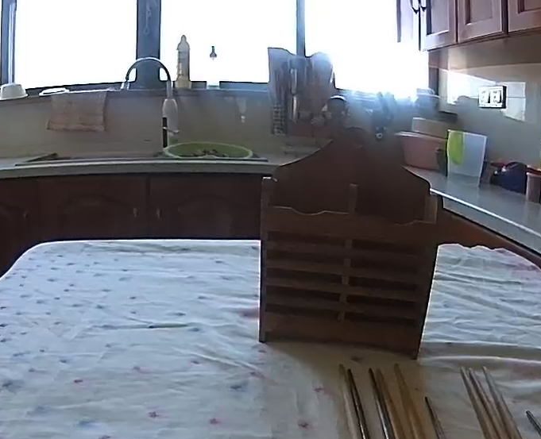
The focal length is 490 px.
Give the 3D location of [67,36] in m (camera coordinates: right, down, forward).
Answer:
(-0.866, -0.862, 1.979)

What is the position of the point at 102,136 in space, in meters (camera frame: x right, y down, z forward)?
(-0.658, -0.348, 1.872)

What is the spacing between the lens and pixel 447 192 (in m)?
1.143

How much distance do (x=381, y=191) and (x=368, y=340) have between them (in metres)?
0.132

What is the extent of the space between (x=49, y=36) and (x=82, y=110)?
484 millimetres

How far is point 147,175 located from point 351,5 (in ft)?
4.407

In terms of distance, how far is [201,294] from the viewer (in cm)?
50.7

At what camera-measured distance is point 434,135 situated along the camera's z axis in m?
1.878

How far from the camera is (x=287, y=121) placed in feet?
5.898

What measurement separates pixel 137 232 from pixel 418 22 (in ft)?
4.338

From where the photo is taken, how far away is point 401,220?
43.4 centimetres

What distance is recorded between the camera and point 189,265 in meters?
0.602

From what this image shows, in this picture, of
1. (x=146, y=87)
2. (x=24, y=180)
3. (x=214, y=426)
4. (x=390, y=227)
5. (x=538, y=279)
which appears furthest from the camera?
(x=146, y=87)

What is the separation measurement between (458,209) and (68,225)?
109.1cm

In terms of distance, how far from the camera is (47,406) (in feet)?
0.916

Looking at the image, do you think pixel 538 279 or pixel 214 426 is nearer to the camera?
pixel 214 426

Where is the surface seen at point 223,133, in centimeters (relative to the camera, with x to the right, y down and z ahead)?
(-17.9, -34.4, 193.4)

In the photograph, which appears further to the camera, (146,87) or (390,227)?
(146,87)

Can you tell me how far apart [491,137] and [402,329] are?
5.353 ft

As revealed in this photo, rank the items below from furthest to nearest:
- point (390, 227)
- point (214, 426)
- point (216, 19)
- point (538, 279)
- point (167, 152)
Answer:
1. point (216, 19)
2. point (167, 152)
3. point (538, 279)
4. point (390, 227)
5. point (214, 426)

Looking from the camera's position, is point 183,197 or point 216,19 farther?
point 216,19

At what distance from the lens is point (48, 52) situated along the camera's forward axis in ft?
6.496

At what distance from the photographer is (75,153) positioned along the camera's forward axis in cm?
186.6
